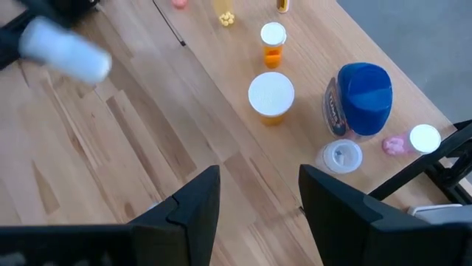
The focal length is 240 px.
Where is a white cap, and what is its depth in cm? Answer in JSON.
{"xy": [271, 92], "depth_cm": 23.6}
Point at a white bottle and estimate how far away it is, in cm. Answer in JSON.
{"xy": [340, 155], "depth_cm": 23.0}
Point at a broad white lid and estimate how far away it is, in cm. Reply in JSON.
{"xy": [273, 32], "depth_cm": 25.0}
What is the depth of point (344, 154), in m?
0.229
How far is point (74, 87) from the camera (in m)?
0.506
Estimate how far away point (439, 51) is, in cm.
127.6
